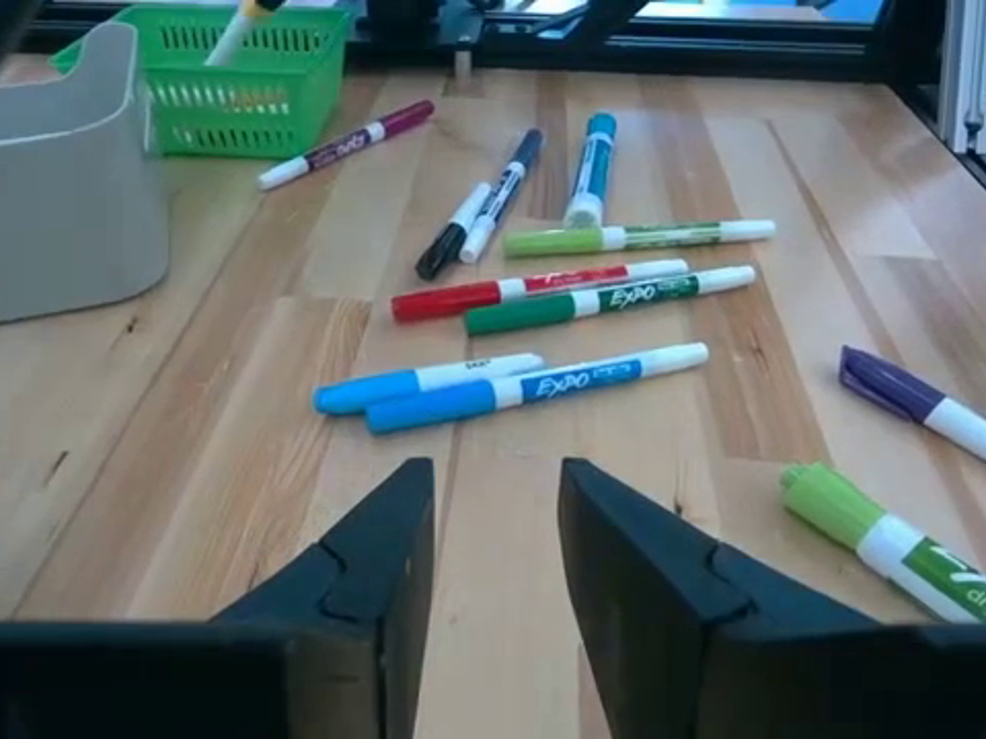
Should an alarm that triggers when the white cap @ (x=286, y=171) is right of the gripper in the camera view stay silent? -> yes
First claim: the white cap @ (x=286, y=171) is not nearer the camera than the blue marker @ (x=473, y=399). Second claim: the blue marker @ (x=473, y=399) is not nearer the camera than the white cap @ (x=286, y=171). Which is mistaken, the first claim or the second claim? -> the second claim
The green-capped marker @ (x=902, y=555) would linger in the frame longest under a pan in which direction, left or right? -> right
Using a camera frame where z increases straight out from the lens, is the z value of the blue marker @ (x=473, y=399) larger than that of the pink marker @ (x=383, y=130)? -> no
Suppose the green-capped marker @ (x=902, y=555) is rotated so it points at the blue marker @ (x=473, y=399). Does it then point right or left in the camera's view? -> left
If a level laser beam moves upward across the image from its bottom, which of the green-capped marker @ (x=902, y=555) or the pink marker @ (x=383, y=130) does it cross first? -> the green-capped marker
